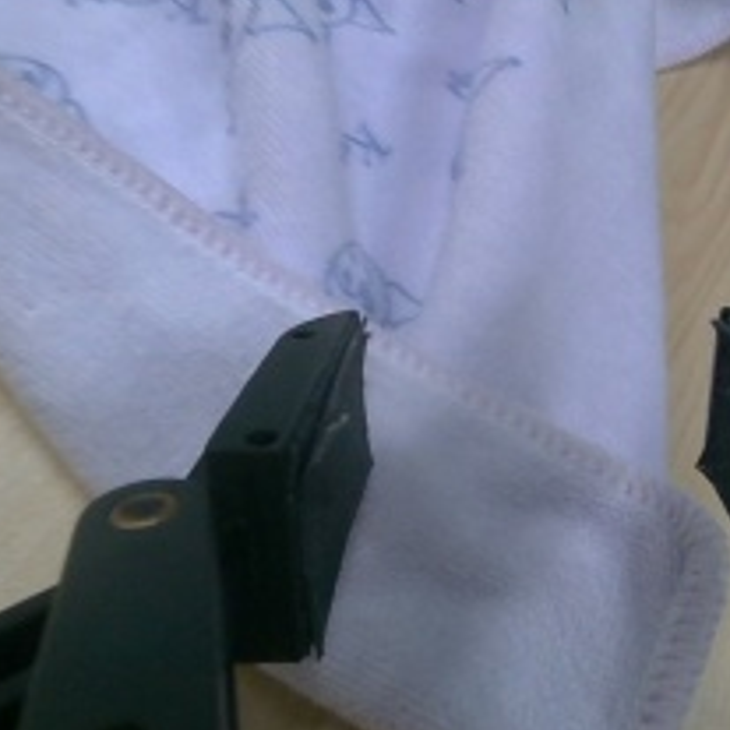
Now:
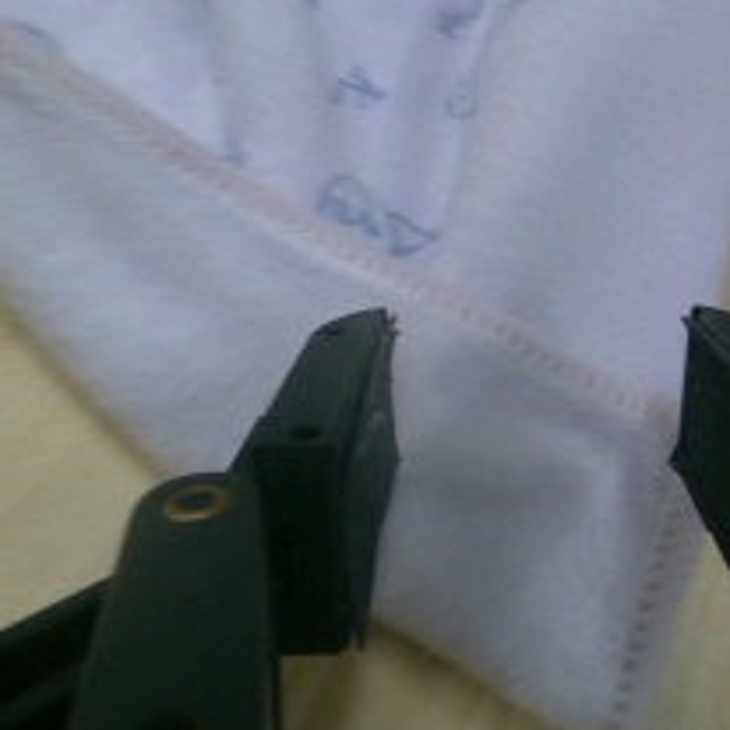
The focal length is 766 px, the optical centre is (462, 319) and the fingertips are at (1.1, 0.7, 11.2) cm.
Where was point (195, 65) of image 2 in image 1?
[206, 111]
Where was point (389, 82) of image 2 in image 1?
[396, 140]
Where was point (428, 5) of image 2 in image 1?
[439, 63]
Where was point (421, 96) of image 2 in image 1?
[429, 159]
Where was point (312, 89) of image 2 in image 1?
[327, 151]
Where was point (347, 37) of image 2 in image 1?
[357, 92]
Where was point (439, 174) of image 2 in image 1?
[435, 240]
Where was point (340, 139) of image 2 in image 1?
[347, 201]
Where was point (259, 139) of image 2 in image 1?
[271, 200]
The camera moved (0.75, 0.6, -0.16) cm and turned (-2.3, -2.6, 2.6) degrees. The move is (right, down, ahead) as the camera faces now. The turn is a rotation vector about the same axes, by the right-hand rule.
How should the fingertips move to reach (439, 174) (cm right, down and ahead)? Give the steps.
Match in image 1: (435, 240)
Lens distortion: small
With the camera's turn undone = (435, 240) rotated by (2.3, 2.6, -2.6) degrees = (465, 209)
Parallax in y = 209 − 174 = 35 px
Pixels from centre = 209 − 319 = -110 px
Depth = (focal length × move down − pixels from centre × move ahead) ÷ parallax = (766 × 0.6 − (-110) × (-0.16)) ÷ 35 = (459.6 − 17.6) ÷ 35 = 442 ÷ 35 = 12.6 cm
Right of the camera = (x − centre x) × depth ÷ focal length = (439 − 462) × 12.6 ÷ 766 = -0.4 cm
Down from the camera = (y − centre y) × depth ÷ focal length = (174 − 319) × 12.6 ÷ 766 = -2.4 cm
Offset = (right, down, depth) − fingertips = (-0.4, -2.4, 12.6) − (1.1, 0.7, 11.2) = (-1.5, -3.1, 1.4) cm
Would closing now pinch that exact spot? no
